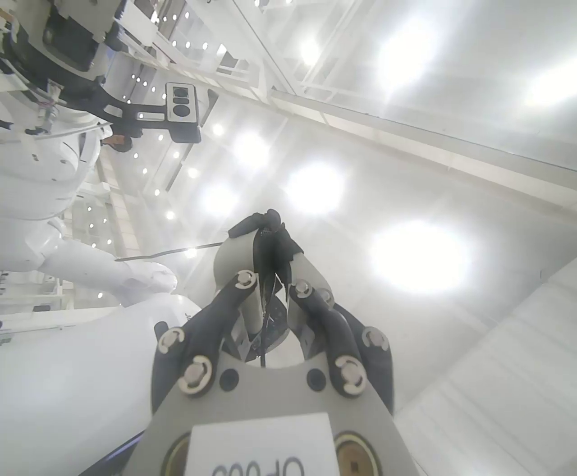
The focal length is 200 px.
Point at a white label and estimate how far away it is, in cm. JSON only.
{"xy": [283, 445], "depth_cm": 4.7}
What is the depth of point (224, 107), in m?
5.644
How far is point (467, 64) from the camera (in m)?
3.225
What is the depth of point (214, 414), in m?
0.052
